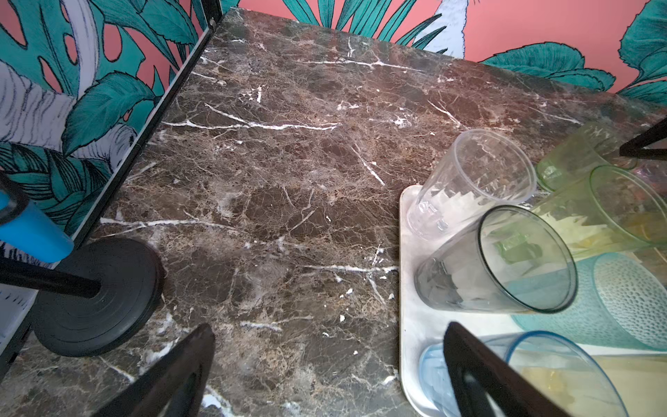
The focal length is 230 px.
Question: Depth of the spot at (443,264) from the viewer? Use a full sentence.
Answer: The depth of the spot at (443,264) is 0.240 m.

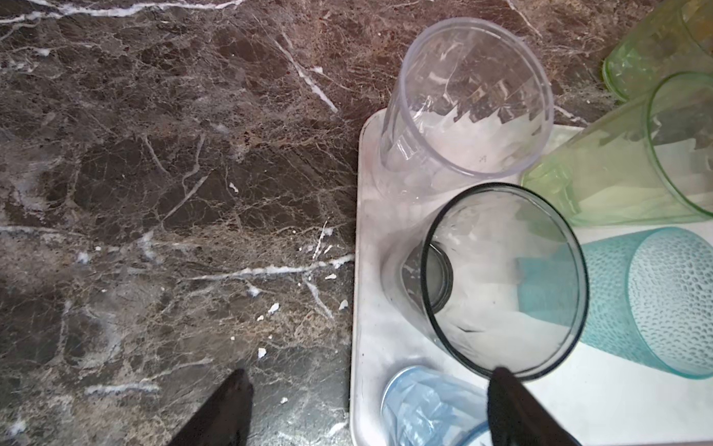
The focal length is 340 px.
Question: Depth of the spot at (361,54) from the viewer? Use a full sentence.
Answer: The depth of the spot at (361,54) is 0.320 m.

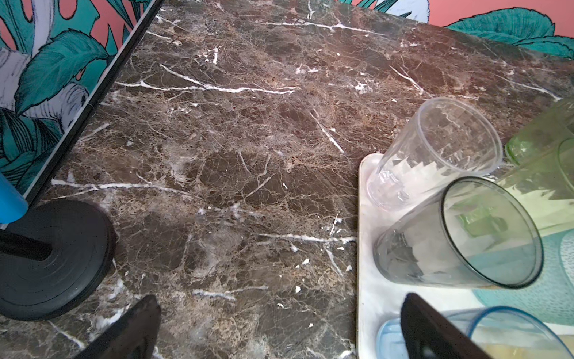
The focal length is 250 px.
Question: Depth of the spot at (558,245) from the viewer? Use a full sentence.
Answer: The depth of the spot at (558,245) is 0.239 m.

